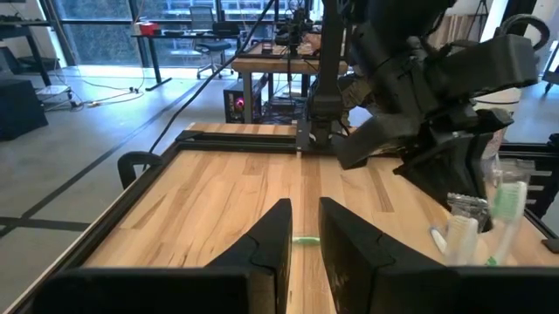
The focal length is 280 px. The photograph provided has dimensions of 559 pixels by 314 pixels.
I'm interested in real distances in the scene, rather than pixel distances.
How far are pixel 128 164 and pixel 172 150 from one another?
0.114 metres

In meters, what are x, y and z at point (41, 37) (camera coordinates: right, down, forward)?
(-3.825, -1.946, 4.461)

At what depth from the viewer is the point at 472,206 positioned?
21.3cm

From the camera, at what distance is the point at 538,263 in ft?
1.358

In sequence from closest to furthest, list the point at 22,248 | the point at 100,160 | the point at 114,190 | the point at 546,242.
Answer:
the point at 546,242
the point at 22,248
the point at 114,190
the point at 100,160

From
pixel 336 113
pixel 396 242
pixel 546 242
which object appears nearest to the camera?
pixel 396 242

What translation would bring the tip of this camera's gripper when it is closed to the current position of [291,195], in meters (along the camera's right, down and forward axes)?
(0.010, 0.053, 0.457)

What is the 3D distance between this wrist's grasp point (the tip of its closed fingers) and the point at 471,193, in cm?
17.2

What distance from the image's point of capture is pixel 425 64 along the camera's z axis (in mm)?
229

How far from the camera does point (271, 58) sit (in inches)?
75.48

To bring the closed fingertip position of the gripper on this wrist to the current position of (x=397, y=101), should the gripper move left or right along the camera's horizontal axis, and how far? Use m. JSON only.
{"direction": "right", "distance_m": 0.086}

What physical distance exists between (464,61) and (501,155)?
61.7 centimetres

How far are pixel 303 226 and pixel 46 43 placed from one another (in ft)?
19.545

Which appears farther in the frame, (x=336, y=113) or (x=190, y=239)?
(x=336, y=113)

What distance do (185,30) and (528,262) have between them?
15.264ft

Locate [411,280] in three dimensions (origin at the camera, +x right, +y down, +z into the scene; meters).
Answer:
(0.021, 0.020, 0.045)

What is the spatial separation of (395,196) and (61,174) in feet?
8.637

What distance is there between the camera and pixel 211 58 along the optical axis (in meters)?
4.675

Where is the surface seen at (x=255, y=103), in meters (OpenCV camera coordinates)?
(-0.217, -0.473, 2.373)

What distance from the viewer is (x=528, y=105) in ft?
11.913

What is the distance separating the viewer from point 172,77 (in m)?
5.016

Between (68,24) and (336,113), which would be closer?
(336,113)

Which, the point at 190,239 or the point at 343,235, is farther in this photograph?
the point at 190,239

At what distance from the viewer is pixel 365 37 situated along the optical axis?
9.91 inches

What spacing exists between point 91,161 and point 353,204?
2.630 metres

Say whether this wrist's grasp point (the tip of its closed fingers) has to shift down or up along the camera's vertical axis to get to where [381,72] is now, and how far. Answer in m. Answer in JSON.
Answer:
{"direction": "up", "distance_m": 0.095}

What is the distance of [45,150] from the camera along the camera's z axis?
2656 mm
